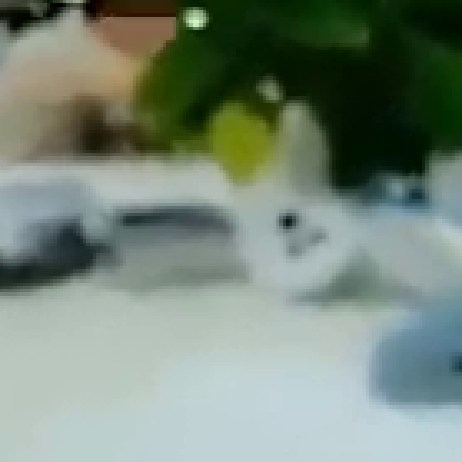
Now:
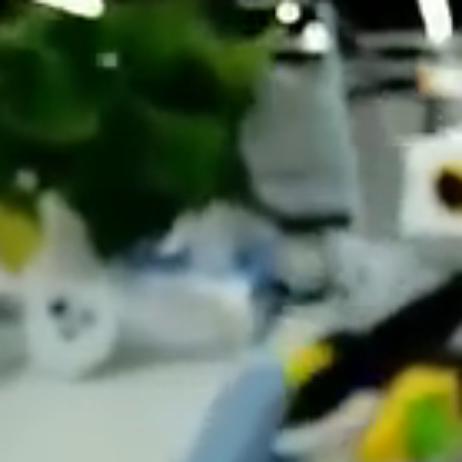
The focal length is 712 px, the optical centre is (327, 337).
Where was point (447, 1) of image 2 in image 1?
out of view
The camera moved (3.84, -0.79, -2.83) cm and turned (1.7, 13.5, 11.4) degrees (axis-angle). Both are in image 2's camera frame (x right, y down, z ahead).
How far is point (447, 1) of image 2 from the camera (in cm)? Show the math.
In image 1: out of view, so can't triangulate
Estimated depth ≈ 547.9 cm
